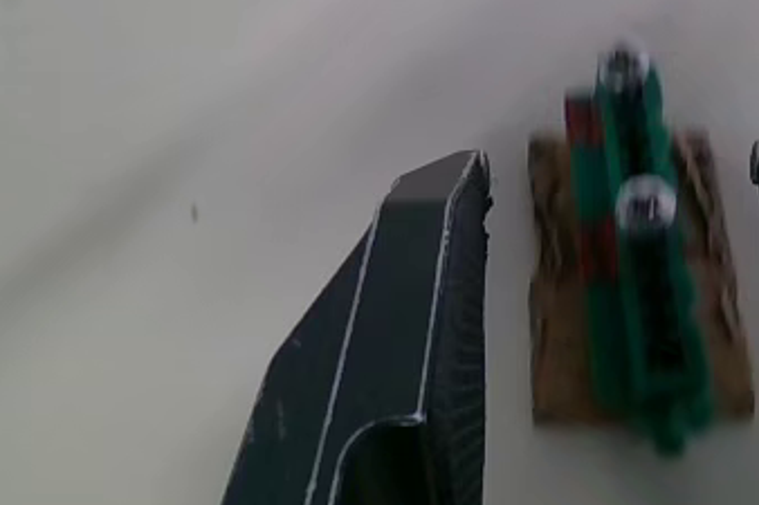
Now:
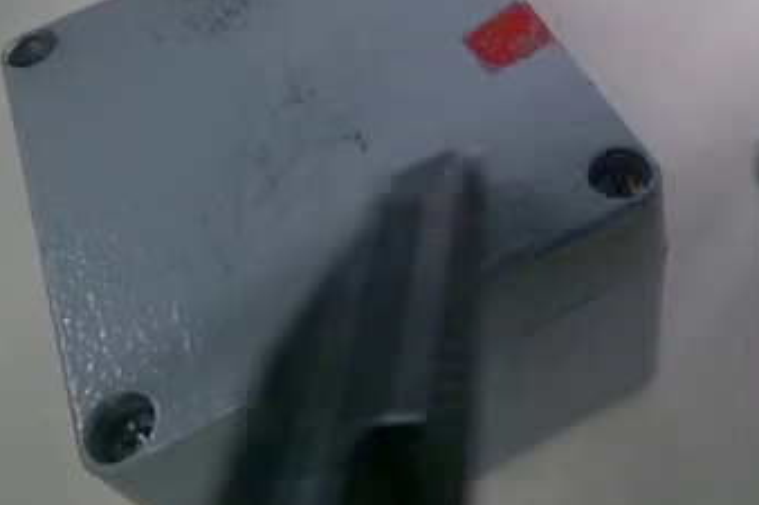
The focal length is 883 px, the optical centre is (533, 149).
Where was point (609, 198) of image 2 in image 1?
moved
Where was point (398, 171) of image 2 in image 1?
moved
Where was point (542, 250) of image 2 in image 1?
moved
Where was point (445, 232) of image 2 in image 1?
on the gripper
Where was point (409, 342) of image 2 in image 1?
on the gripper
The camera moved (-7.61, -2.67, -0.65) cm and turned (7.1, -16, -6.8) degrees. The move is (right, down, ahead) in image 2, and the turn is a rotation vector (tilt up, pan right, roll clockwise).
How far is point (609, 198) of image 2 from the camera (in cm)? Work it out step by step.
Match in image 1: it moved, so can't triangulate
Depth ≈ 10.2 cm
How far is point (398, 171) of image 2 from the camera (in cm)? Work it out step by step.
Match in image 1: it moved, so can't triangulate
Depth ≈ 10.7 cm
